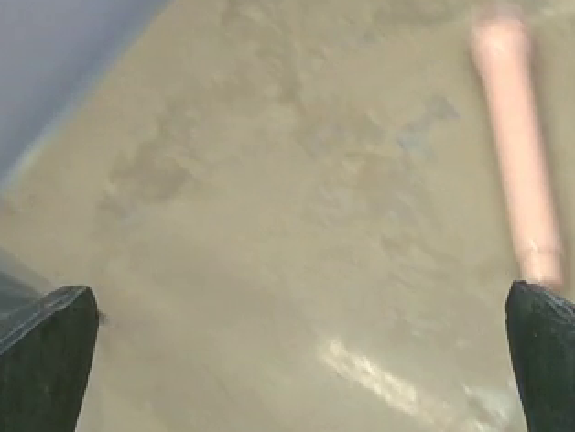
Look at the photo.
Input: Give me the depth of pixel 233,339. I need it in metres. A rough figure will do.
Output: I'd estimate 0.53 metres.
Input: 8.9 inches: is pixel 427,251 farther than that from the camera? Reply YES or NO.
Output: YES
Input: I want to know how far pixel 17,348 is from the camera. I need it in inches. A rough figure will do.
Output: Pixel 17,348 sits about 4 inches away.
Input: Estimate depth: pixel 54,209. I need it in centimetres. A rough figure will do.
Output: The camera is 67 centimetres from pixel 54,209.
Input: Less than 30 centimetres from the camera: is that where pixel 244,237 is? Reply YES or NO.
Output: NO
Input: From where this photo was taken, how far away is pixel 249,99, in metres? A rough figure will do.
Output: About 0.65 metres.
